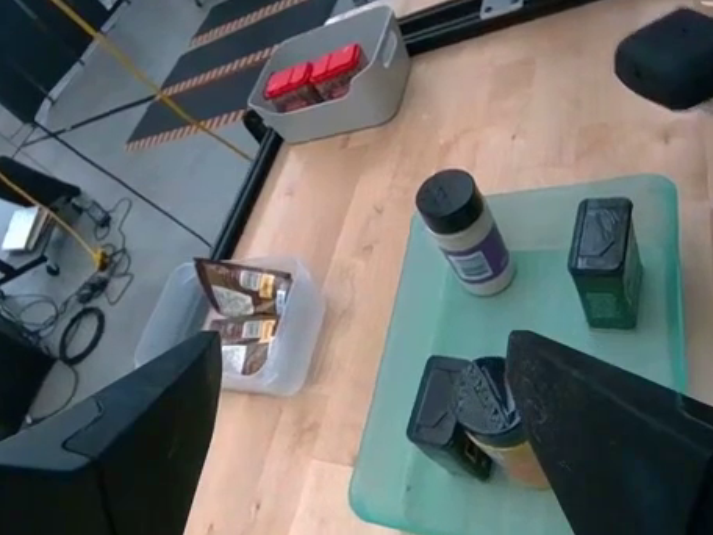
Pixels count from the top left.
What's the z-distance of the spot at pixel (271, 448) from the camera? Report lengths in cm.

45.3 cm.

Could you check if the spot at pixel (186, 185) is closer to the camera than 170 cm? (Y/N)

N.

For this image, determine the depth of the spot at pixel (177, 186). Report lengths in cm.

264.9 cm.

Is the spot at pixel (351, 390) out past 25 cm from the camera? (Y/N)

Y.

Estimate the distance between the camera and the spot at pixel (463, 329). Report lengths in cm.

43.1 cm.

